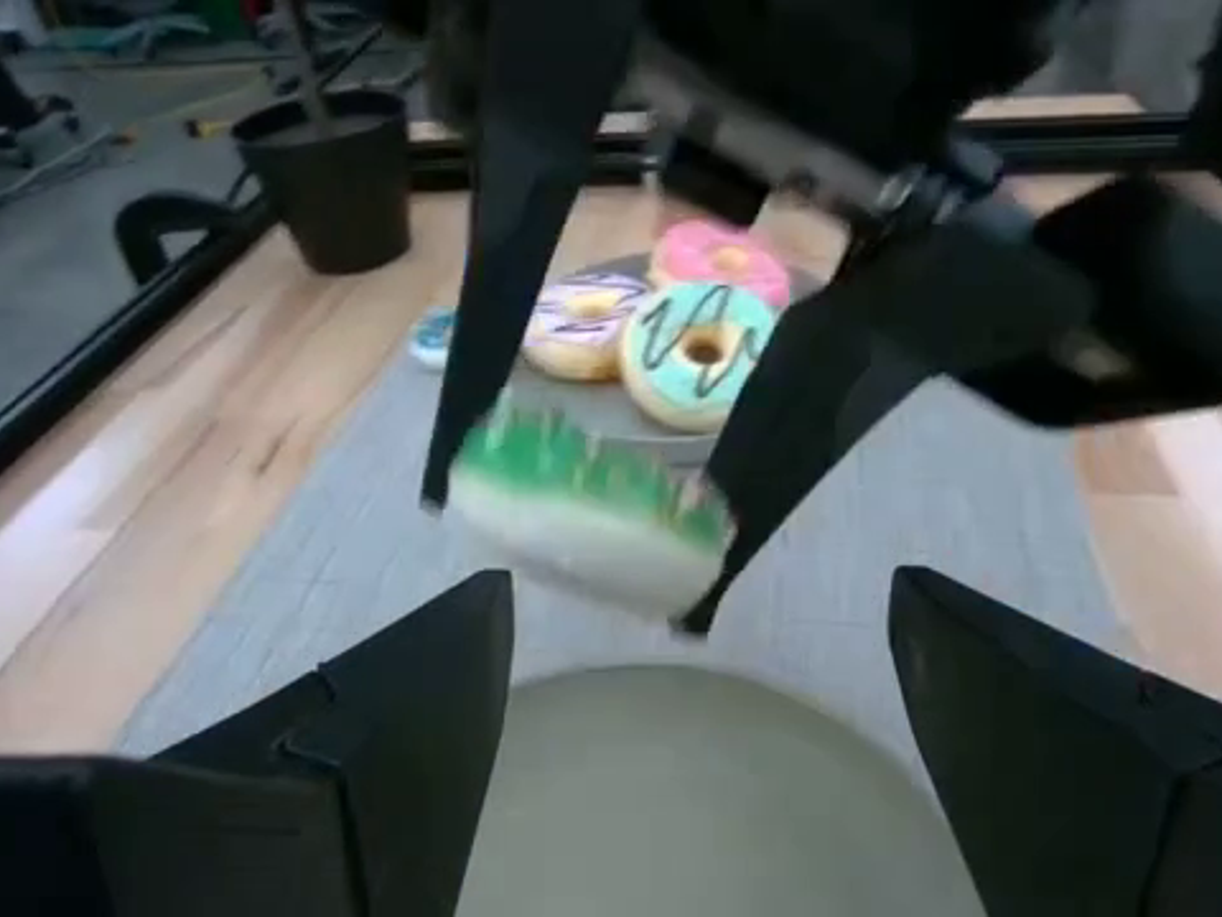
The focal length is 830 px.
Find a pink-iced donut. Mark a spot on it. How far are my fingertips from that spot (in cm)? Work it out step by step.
Where the fingertips would meet: pixel (708, 612), depth ~ 11.0 cm
Pink-iced donut: pixel (709, 253), depth ~ 45.5 cm
Ahead = object depth - fingertip depth = 45.5 - 11.0 = 34.5 cm
Right of the fingertips ~ 3.2 cm
Down from the fingertips ~ -13.7 cm
Straight-line distance = sqrt(ahead**2 + right**2 + down**2) = sqrt(34.5**2 + 3.2**2 + (-13.7)**2) = 37.3 cm
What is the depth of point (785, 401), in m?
0.135
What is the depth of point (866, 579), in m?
0.330
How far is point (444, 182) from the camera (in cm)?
70.2
